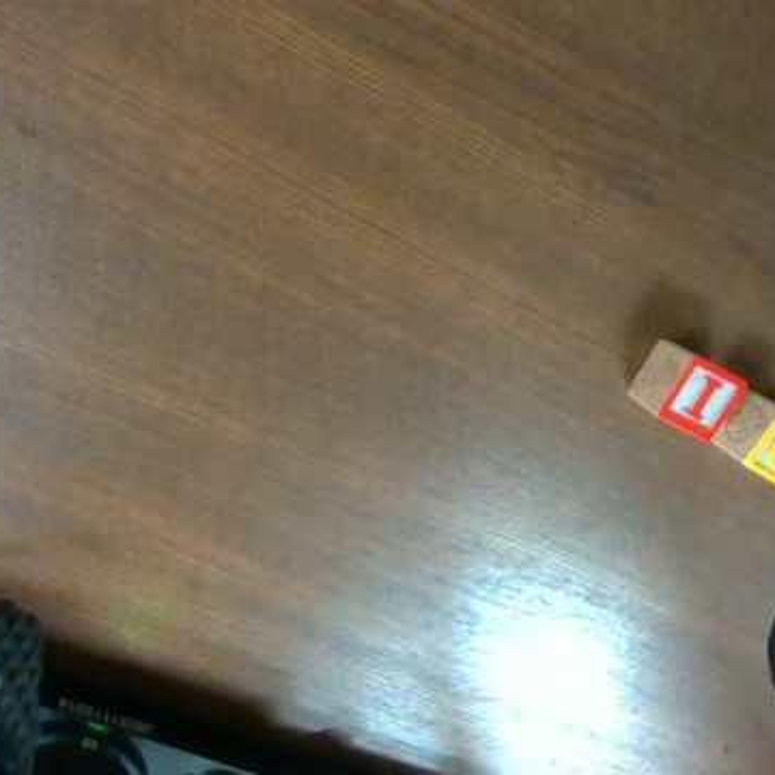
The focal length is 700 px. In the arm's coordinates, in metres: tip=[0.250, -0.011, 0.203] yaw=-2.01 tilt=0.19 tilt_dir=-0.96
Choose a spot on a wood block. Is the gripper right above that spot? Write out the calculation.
Wood block: at (767, 438)
Where the gripper would land: (334, 323)
Gap right in the picture ≈ 0.183 m
Gap up in the picture ≈ -0.043 m
Picture right, in the arm's axes = (cos(yaw), sin(yaw)) = (cos(-2.01), sin(-2.01)) = (-0.425, -0.905)
Picture up, in the arm's axes = (-sin(yaw), cos(yaw)) = (0.905, -0.425)
Move = gap right × picture right + gap up × picture up = 0.183 × (-0.425, -0.905) + (-0.043) × (0.905, -0.425) = (-0.117, -0.147) m
Target = tip + move = (0.250, -0.011) + (-0.117, -0.147) = (0.133, -0.158) m
Length of the move = √((-0.117)² + (-0.147)²) = 0.188 m
Lined up (within 0.02 m)? 0.188 ≥ 0.02, so no
